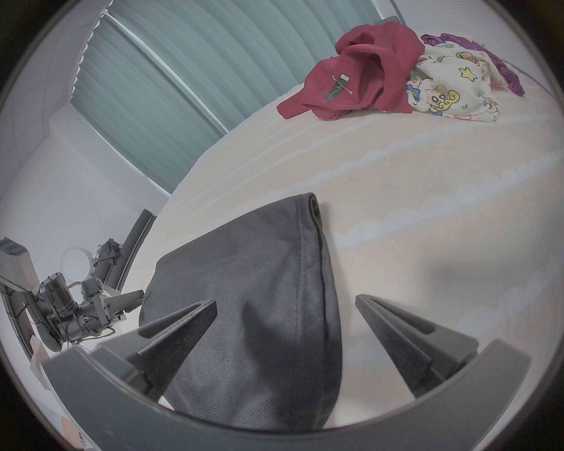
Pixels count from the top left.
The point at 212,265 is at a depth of 0.138 m.
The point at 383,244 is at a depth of 0.087 m.
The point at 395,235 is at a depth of 0.084 m.
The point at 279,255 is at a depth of 0.111 m.
